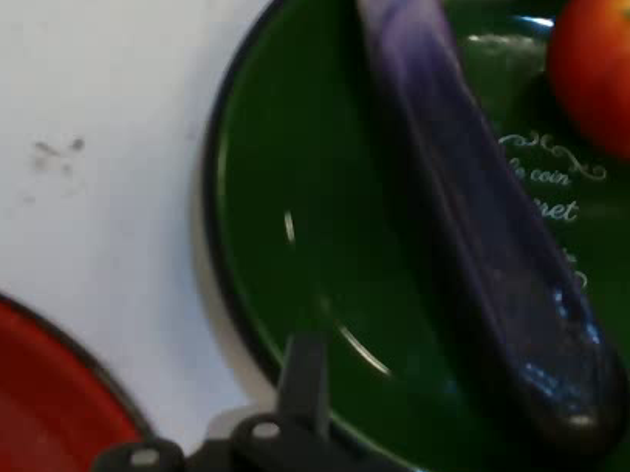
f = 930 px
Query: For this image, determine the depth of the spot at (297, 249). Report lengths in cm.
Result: 32.9 centimetres.
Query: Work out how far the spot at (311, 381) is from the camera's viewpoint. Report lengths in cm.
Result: 14.9 centimetres.
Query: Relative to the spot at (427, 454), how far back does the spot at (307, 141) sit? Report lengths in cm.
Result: 4.7 centimetres.
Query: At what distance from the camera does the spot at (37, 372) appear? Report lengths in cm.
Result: 29.3 centimetres.
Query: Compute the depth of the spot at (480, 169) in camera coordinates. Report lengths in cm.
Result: 30.8 centimetres.
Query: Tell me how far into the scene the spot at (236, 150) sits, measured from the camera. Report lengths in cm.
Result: 31.8 centimetres.
